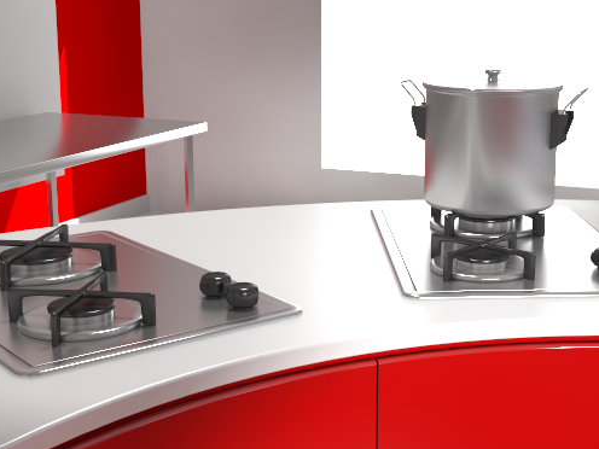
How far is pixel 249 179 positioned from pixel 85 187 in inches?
31.8

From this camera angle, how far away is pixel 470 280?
1.19m

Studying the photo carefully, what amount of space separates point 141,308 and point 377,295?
26cm

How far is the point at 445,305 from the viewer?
113cm

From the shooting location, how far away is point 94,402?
884 millimetres

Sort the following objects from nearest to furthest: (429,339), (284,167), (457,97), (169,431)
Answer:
(169,431) → (429,339) → (457,97) → (284,167)

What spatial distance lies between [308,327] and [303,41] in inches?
167

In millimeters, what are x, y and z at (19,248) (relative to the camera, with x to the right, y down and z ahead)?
(-325, 27, 1286)

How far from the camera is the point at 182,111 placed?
5544 mm

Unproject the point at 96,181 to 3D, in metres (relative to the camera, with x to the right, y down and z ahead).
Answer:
(-0.98, -0.21, 5.30)

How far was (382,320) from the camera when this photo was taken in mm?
1081

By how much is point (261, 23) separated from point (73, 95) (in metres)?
0.96

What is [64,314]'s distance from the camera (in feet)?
3.41

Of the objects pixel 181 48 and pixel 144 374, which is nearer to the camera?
pixel 144 374

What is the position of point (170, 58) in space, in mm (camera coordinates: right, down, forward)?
(-649, -844, 5507)

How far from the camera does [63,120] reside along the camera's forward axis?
4.11 meters

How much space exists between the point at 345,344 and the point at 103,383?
24cm

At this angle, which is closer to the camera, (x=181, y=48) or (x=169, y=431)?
(x=169, y=431)

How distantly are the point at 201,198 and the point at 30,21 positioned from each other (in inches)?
62.1

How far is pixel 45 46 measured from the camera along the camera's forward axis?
4375mm

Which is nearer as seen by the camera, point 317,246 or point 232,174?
point 317,246

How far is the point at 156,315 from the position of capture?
1.09m

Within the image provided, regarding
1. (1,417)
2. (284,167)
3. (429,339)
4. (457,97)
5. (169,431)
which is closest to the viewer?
(1,417)
